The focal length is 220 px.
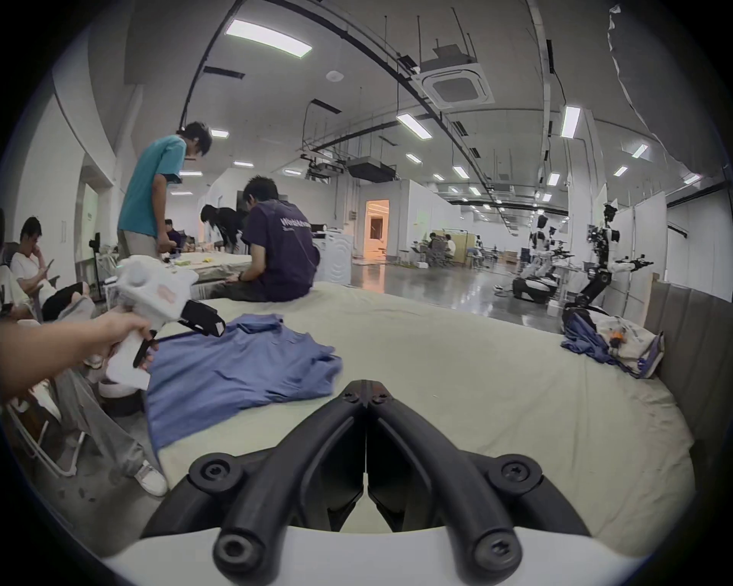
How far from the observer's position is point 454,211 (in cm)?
722.7

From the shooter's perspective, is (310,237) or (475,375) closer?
(475,375)

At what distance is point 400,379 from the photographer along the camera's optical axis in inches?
18.22

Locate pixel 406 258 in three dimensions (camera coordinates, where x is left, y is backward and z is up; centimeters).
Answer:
(-133.8, -703.2, 115.7)

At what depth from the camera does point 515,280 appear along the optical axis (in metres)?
3.323

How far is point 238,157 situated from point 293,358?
8.540 meters

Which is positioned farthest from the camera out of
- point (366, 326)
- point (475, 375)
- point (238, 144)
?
point (238, 144)

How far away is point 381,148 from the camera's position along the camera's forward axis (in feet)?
21.464

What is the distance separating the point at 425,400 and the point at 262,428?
30.9cm

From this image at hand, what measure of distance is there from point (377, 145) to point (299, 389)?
26.489 feet

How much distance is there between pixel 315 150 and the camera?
5831mm

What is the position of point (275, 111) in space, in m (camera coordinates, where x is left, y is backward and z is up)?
(2.739, -4.634, 5.470)

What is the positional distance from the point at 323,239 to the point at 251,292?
7.075 feet

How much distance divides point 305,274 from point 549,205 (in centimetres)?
844.8

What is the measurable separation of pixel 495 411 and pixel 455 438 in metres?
0.120

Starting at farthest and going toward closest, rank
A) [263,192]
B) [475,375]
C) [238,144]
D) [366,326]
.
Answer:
[238,144] > [263,192] > [366,326] > [475,375]

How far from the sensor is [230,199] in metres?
5.488

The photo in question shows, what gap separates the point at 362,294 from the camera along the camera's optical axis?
122.4 cm

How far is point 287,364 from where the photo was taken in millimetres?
485

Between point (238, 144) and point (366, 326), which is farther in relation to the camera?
point (238, 144)

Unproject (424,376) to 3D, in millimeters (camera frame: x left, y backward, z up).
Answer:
(-137, -474, -194)

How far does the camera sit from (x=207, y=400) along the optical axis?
0.994 ft

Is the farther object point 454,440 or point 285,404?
point 285,404
